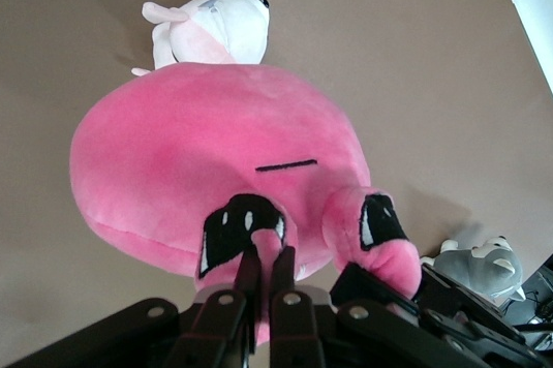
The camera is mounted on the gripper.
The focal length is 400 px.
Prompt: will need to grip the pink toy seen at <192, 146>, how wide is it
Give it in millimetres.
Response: 159 millimetres

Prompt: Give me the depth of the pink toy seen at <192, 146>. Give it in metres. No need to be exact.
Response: 0.21 metres

